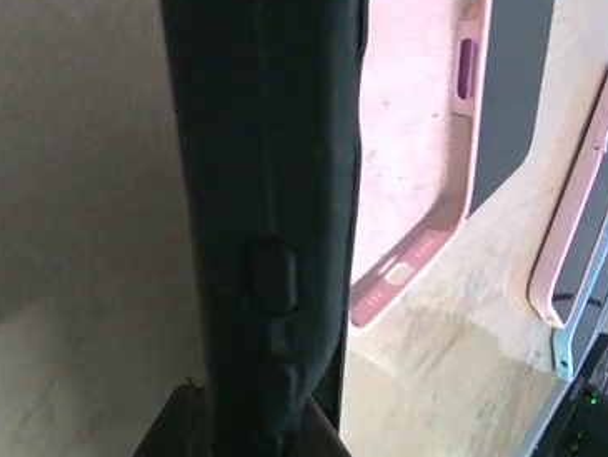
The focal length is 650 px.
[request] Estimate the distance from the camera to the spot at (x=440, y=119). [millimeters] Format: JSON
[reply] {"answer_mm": 200}
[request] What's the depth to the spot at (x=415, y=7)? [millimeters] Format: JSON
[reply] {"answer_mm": 168}
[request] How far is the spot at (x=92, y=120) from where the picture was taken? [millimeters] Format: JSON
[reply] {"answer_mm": 100}
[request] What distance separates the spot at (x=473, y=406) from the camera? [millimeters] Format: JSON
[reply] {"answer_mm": 341}
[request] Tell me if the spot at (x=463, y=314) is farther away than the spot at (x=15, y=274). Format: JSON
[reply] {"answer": true}
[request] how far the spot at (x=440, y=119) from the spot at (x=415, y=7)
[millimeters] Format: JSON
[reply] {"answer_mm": 41}
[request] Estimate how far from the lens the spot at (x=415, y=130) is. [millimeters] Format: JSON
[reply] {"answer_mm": 189}
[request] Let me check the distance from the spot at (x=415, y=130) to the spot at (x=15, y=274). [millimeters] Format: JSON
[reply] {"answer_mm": 125}
